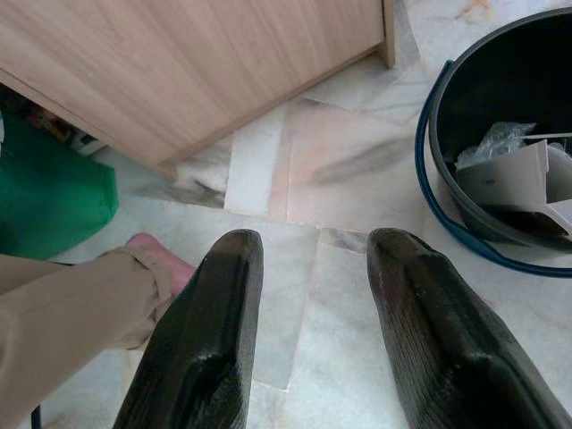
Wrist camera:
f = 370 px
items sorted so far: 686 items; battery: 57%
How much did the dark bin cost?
The photo can't tell me that.
What's the depth to the point at x=107, y=387?
80.3 cm
Work out how far the bin at x=501, y=115 is from the camera's viewpoint.
60.2 cm
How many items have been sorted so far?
686 items
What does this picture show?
A robot's or hand-held gripper's two dark fingers are over a marble-tiled floor, with a dark bin holding some rubbish, a wood-grain panel, a green container and a person's leg nearby.
